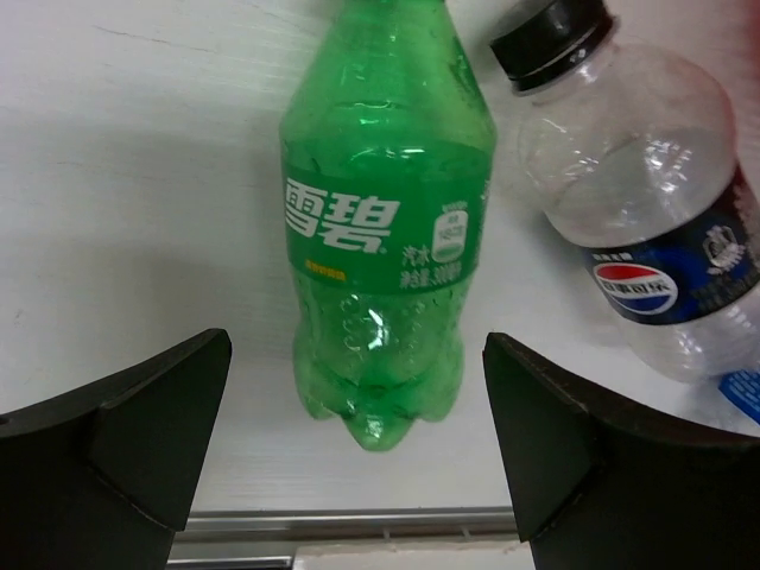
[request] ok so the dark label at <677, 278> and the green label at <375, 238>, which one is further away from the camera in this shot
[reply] The dark label
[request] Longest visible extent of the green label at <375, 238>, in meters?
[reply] 0.053 m
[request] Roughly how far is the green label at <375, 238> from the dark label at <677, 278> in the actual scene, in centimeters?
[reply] 10.0 cm
